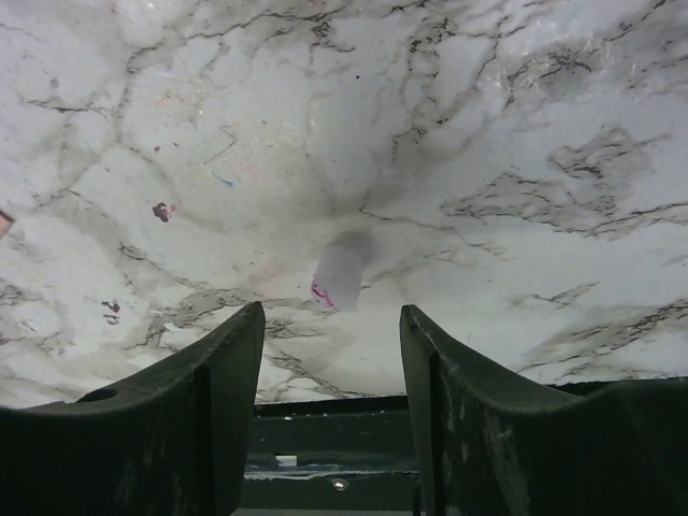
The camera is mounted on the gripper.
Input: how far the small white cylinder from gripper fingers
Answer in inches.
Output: 1.1
